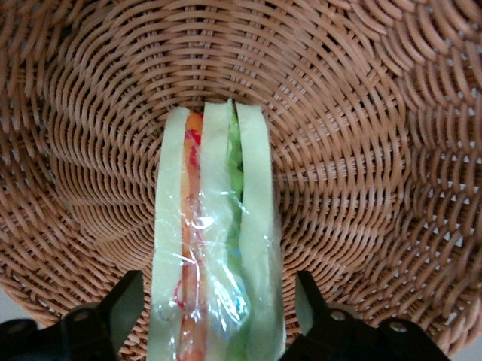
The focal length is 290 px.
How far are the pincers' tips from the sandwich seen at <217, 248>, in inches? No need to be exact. about 2 inches
